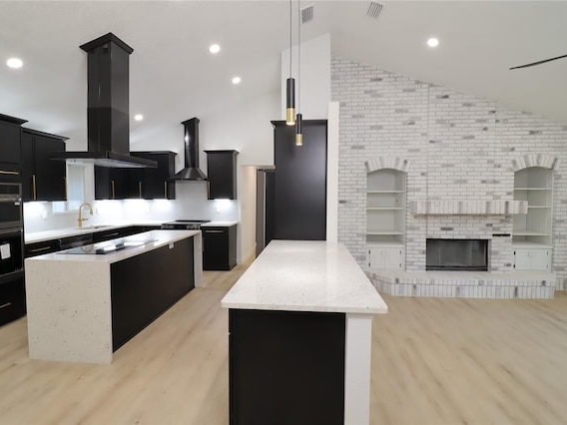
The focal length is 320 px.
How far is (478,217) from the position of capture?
5.27m

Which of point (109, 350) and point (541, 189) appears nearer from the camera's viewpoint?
point (109, 350)

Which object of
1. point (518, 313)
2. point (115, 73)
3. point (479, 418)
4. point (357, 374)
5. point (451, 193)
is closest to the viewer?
point (357, 374)

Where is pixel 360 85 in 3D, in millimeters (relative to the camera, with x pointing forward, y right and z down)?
(5339, 1274, -2105)

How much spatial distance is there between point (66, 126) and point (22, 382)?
368cm

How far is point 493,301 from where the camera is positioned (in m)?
4.69

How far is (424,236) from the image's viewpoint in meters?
5.34

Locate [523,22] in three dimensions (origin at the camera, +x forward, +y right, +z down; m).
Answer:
(3.42, 2.51, -1.99)

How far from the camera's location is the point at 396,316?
13.3 feet

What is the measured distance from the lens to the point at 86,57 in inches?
132

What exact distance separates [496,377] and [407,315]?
1.43 m

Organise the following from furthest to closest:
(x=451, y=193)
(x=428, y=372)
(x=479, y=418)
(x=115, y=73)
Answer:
(x=451, y=193)
(x=115, y=73)
(x=428, y=372)
(x=479, y=418)

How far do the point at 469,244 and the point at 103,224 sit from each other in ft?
21.6

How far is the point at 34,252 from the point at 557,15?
247 inches

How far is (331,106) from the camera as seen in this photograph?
3.37 m

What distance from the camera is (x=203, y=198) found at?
658 cm

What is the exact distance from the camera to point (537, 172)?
5608 millimetres

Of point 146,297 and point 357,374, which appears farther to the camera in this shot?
point 146,297

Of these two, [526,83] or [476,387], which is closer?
[476,387]

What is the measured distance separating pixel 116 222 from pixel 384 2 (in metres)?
5.94

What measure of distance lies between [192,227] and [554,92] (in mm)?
5908

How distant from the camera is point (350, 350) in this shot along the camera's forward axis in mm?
1569

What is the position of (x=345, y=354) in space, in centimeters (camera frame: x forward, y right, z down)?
(165, 32, 73)
